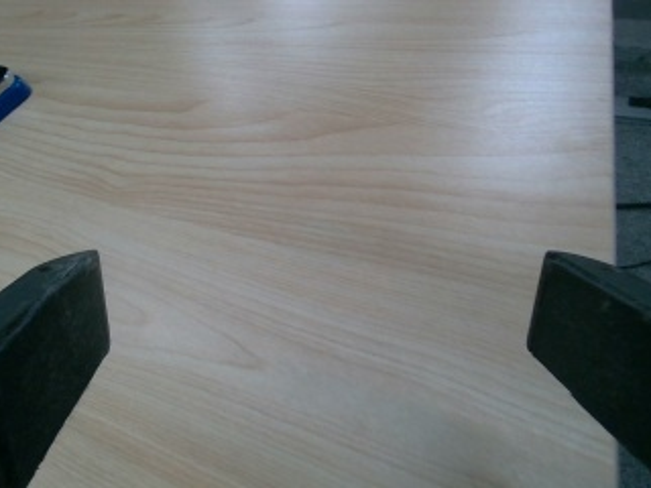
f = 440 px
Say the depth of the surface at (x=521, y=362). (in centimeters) 14.2
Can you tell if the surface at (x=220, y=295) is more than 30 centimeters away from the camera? no
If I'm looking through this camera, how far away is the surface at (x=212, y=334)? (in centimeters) 15.6
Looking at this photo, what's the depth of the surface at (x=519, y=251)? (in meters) 0.167
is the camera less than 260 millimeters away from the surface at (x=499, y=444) yes
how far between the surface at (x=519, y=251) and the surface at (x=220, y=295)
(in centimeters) 11.1
